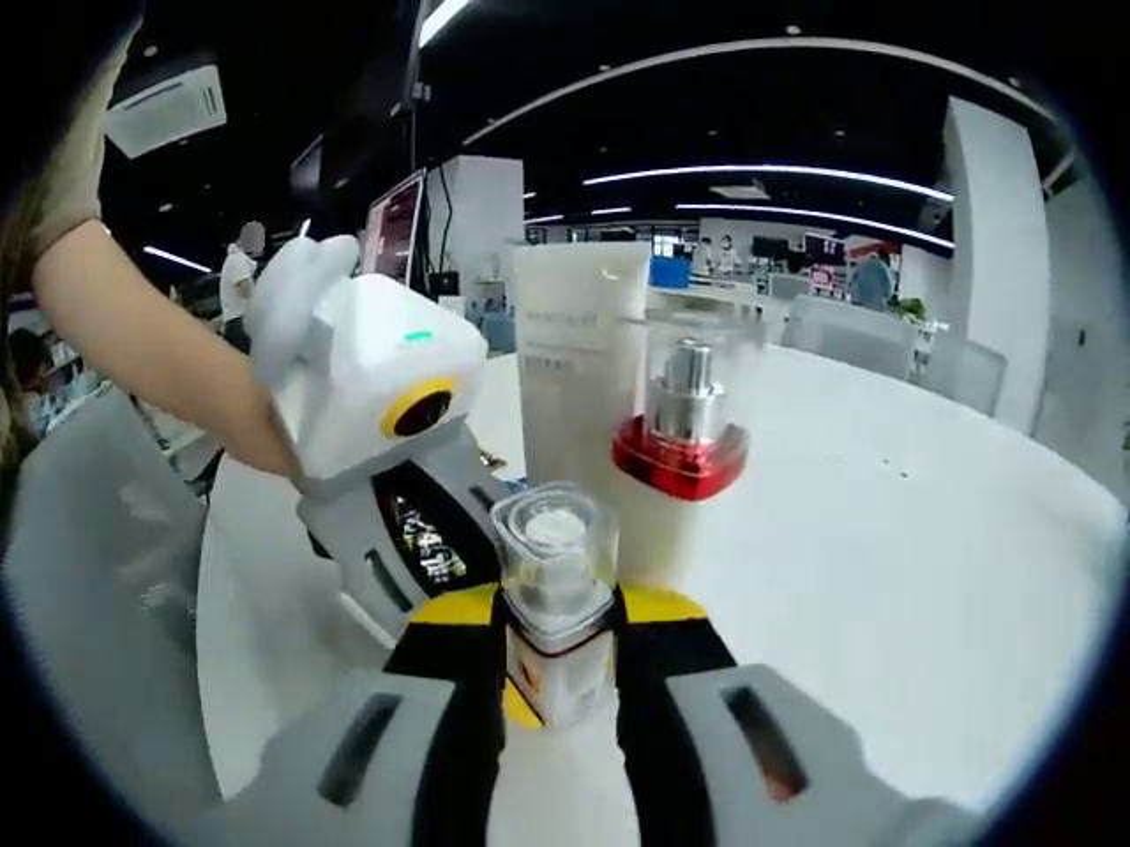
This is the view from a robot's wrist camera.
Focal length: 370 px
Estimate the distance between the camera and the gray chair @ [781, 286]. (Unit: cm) 269.6cm
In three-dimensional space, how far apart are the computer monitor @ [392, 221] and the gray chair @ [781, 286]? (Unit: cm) 319.0cm
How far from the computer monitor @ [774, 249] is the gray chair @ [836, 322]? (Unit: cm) 426.3cm
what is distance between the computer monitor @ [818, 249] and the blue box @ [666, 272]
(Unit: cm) 268.3cm
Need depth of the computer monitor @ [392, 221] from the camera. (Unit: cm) 60.1cm
